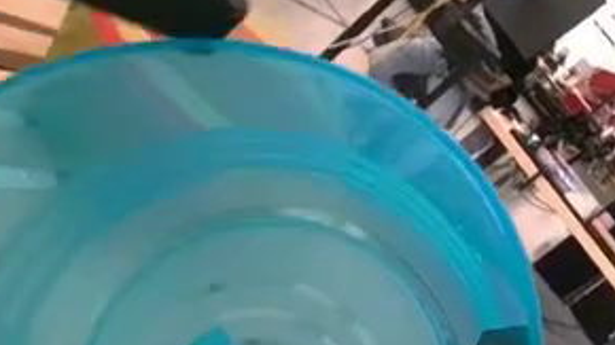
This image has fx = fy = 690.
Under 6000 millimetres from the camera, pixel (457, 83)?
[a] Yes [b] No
a
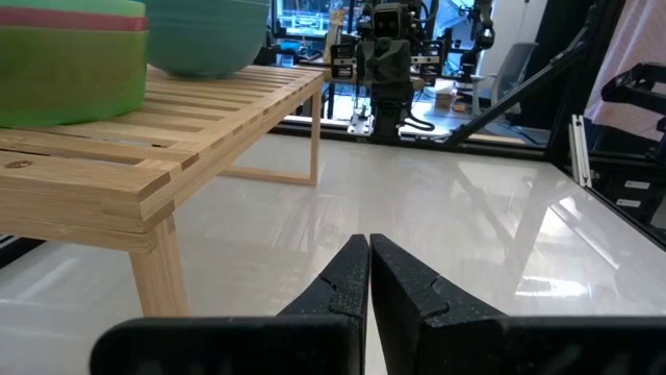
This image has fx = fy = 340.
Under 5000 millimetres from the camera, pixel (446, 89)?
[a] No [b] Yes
b
